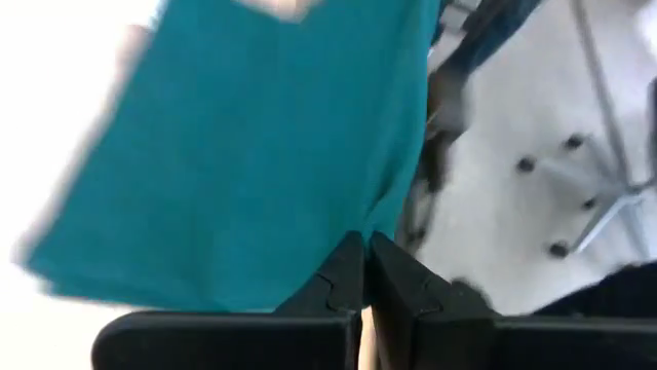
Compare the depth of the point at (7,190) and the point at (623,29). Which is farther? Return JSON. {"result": "point at (623,29)"}
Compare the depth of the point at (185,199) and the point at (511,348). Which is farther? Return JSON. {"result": "point at (185,199)"}
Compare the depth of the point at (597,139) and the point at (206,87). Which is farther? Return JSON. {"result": "point at (597,139)"}
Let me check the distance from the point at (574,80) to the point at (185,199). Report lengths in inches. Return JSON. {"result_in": 68.1}
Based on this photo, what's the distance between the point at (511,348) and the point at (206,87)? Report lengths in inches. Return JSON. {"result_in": 8.8}
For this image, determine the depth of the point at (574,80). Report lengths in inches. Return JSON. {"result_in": 55.7}
